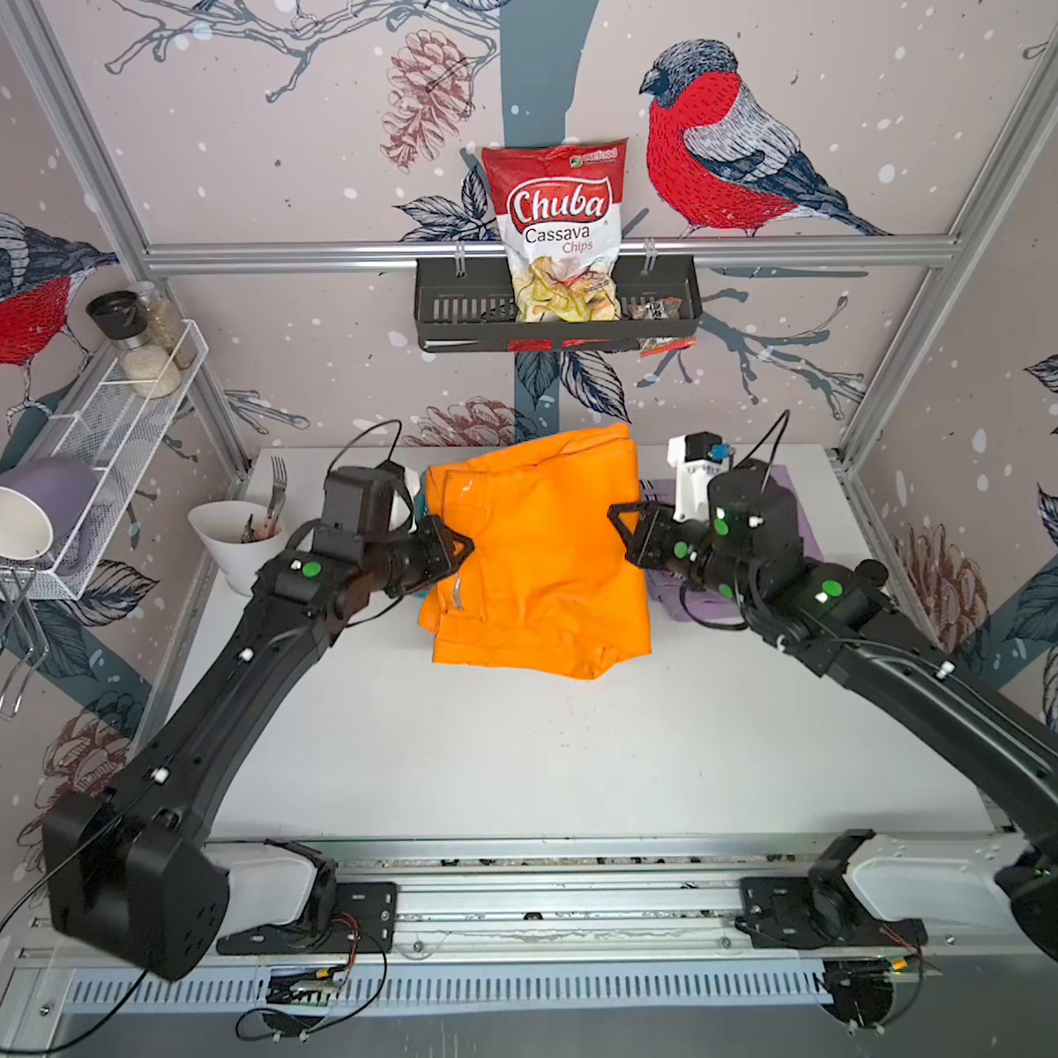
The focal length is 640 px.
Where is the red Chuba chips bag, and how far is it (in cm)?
(565, 255), 85.4 cm
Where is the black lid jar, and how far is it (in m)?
(124, 326), 0.795 m
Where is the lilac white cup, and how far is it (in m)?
(26, 515), 0.619 m
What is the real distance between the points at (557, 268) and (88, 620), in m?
0.789
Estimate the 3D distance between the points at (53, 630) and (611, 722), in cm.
74.0
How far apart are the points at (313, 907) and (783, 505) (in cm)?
60.5
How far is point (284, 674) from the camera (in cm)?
50.5
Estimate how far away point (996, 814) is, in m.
0.840
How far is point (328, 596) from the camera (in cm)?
53.2
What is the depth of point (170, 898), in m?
0.392
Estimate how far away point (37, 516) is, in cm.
62.0
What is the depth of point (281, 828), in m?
0.821
